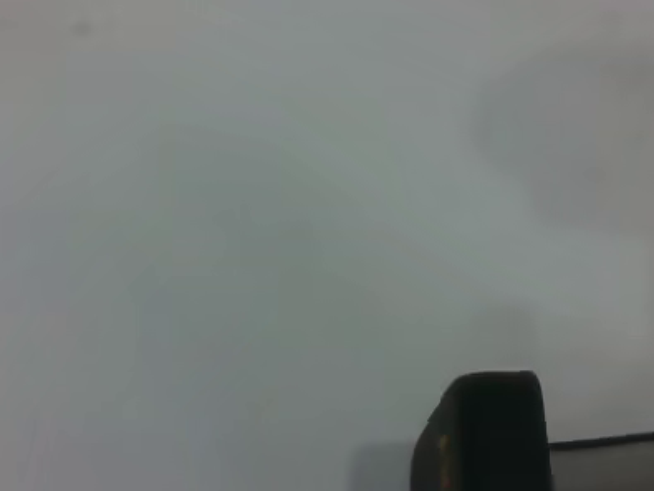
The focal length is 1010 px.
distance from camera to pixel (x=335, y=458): 27.3 centimeters
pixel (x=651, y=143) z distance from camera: 30.3 centimeters
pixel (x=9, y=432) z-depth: 28.9 centimeters
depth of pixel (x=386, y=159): 31.2 centimeters
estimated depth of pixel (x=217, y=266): 30.4 centimeters
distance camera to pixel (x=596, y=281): 28.6 centimeters
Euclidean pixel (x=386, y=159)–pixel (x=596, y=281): 7.2 centimeters
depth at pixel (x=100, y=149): 32.8 centimeters
